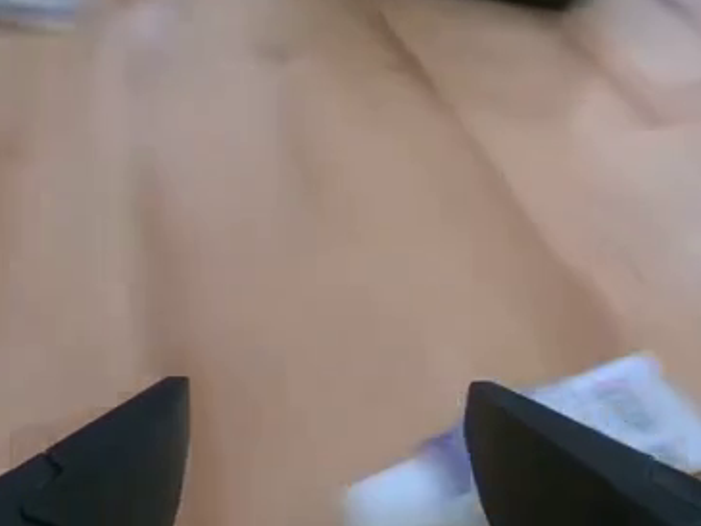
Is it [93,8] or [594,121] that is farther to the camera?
[93,8]

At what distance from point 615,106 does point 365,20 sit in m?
0.133

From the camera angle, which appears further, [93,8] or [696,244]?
[93,8]

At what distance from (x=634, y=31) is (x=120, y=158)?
9.98 inches

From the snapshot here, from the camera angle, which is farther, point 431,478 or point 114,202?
point 114,202

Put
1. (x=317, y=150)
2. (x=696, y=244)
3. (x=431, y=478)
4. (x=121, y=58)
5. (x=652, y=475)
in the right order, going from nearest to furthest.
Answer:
(x=652, y=475)
(x=431, y=478)
(x=696, y=244)
(x=317, y=150)
(x=121, y=58)

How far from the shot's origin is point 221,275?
0.685 feet

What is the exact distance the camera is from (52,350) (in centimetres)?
18.5

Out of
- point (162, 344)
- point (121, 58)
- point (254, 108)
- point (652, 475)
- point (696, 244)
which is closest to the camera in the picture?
point (652, 475)

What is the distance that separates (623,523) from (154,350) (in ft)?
0.494

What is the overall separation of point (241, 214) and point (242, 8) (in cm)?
16.9

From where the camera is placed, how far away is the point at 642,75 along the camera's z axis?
0.297 meters

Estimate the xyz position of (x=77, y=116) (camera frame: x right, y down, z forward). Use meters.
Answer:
(-0.124, -0.067, 0.274)

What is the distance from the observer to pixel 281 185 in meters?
0.242

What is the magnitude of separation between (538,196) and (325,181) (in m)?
0.079

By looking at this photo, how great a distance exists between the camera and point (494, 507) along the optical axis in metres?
0.094

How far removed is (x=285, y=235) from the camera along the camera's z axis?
223 millimetres

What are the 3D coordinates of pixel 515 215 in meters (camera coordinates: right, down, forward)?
(0.058, -0.017, 0.232)

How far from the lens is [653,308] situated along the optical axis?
0.204m

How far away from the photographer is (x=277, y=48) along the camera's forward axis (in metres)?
0.316

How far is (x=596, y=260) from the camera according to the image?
217 millimetres

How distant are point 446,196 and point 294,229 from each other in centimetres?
5.8

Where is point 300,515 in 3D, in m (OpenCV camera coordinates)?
(-0.013, 0.064, 0.153)
